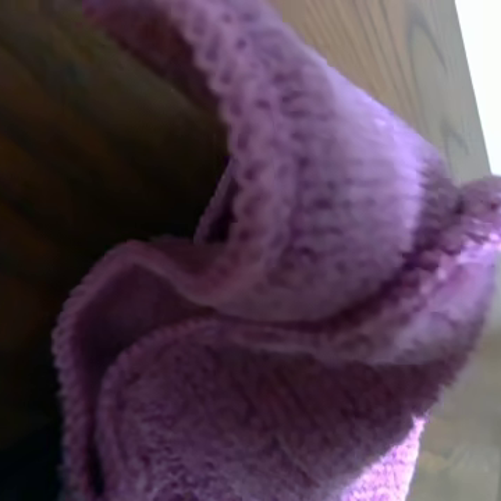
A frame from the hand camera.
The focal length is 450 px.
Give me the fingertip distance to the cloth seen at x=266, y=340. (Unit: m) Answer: The cloth seen at x=266, y=340 is located 0.032 m from the end effector's fingertips.
